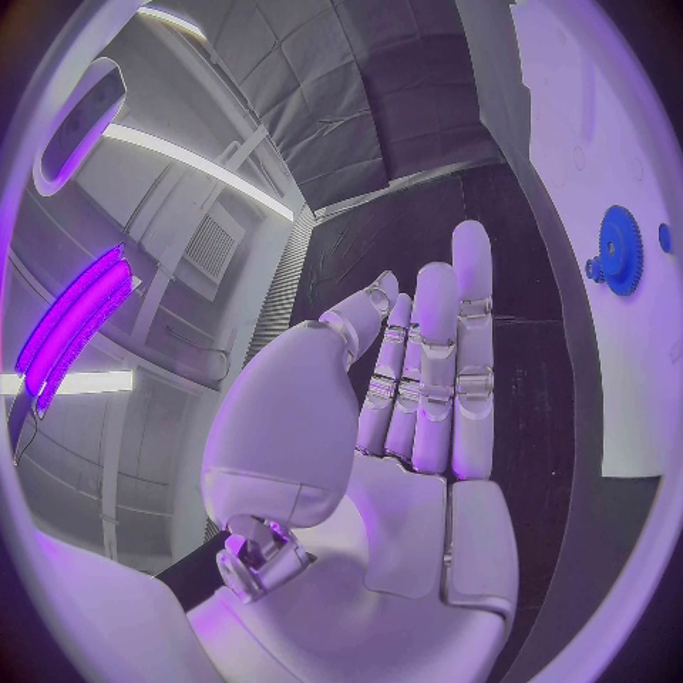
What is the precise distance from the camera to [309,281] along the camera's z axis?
1311 millimetres

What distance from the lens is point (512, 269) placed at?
602mm

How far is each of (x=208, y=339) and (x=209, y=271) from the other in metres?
0.626

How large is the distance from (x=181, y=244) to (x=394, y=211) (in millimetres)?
2032

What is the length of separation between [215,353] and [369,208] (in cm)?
192.2

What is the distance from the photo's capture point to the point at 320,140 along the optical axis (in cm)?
95.7

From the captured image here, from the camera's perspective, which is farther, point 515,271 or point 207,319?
point 207,319

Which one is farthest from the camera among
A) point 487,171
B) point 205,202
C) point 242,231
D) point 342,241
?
point 242,231

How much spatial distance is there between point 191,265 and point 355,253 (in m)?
1.857

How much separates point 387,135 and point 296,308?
1.070 metres

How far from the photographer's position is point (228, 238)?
1927 millimetres

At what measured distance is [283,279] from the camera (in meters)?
1.524

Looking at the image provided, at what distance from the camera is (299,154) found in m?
1.055

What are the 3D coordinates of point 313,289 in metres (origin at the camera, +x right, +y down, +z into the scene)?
(-0.214, -0.287, 1.256)

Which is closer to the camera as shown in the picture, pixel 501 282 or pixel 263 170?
pixel 501 282

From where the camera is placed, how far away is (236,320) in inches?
72.98

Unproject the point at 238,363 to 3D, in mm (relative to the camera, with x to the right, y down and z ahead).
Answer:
(-1022, 156, 1661)

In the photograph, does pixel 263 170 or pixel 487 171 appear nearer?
pixel 487 171

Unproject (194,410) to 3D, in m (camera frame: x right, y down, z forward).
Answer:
(-1.576, 0.562, 1.592)

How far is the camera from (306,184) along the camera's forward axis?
3.987ft

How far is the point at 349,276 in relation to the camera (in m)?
1.104

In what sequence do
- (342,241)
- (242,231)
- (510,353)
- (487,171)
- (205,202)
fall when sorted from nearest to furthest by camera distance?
1. (510,353)
2. (487,171)
3. (342,241)
4. (205,202)
5. (242,231)

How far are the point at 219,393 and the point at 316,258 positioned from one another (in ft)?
4.542
